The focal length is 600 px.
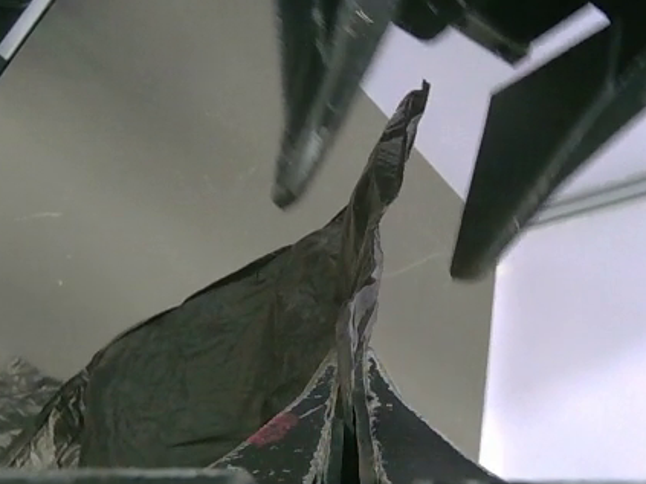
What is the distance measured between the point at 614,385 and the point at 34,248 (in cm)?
69.9

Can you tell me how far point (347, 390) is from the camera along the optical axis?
11.4 cm

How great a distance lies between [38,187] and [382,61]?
0.492m

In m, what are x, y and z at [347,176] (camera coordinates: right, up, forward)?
(0.031, 0.079, 0.735)

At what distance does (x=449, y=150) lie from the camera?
0.904m

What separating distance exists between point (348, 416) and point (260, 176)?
0.541m

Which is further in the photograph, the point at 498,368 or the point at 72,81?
the point at 498,368

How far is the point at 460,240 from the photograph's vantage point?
0.661 ft

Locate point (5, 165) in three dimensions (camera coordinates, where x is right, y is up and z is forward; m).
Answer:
(-0.225, 0.054, 0.444)

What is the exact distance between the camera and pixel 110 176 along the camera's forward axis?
1.649 ft

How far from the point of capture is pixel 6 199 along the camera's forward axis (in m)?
0.438

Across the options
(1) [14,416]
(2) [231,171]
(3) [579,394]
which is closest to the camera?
(1) [14,416]

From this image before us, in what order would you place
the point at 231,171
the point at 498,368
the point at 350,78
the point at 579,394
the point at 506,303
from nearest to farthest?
the point at 350,78, the point at 231,171, the point at 579,394, the point at 498,368, the point at 506,303

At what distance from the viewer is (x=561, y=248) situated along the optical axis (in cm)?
94.0

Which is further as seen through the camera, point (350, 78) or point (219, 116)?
point (219, 116)

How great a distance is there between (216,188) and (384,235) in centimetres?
26.2

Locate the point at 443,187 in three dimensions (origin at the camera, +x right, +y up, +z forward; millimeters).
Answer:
(184, 83, 907)

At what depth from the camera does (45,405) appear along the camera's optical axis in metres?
0.411

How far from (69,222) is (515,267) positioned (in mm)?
726

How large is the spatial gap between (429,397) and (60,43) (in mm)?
556

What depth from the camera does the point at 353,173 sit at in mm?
745

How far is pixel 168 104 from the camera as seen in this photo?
1.853 feet

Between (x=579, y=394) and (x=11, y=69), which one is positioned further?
(x=579, y=394)
